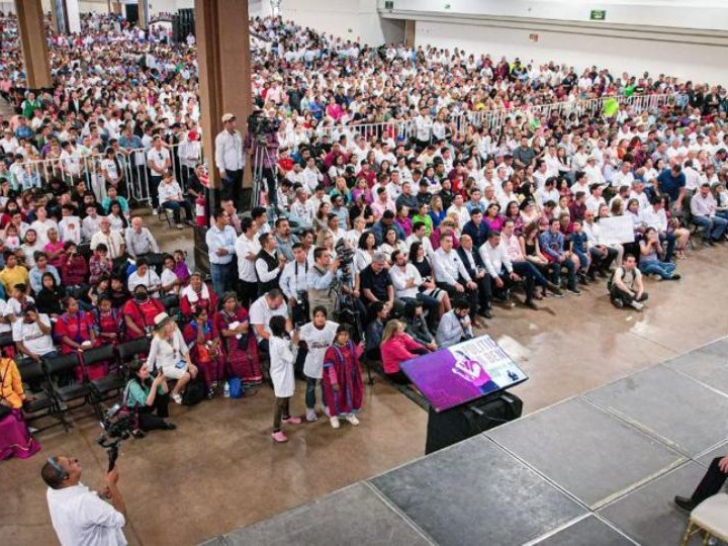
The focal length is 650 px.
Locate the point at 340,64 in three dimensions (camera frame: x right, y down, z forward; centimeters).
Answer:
(-92, -797, 2483)

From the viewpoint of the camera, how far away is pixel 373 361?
314 inches

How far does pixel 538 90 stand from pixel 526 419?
57.3 ft

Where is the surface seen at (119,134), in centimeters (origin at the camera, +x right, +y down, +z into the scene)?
(-511, -289, 1339)

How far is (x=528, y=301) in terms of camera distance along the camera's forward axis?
378 inches

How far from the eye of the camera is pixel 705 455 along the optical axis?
5060mm

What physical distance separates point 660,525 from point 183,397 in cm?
463

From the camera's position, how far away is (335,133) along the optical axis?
14.0 metres

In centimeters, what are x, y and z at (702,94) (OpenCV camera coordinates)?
(1017, -538, 2008)

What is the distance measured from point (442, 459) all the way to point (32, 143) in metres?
11.5

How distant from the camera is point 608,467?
4.88 meters

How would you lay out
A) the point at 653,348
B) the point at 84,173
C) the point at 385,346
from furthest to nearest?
the point at 84,173 → the point at 653,348 → the point at 385,346

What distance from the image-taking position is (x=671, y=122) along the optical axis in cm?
1702

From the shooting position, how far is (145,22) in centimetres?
3622

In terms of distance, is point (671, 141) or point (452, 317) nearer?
point (452, 317)

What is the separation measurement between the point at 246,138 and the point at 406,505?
20.6 feet

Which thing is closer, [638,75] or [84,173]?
[84,173]

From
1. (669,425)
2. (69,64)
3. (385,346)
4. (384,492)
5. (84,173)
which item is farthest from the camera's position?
(69,64)

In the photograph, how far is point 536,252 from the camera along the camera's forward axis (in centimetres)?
995

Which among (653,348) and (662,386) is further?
(653,348)

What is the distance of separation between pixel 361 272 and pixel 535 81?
58.1 feet

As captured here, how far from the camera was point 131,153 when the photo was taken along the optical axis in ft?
39.0

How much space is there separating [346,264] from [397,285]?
0.91m
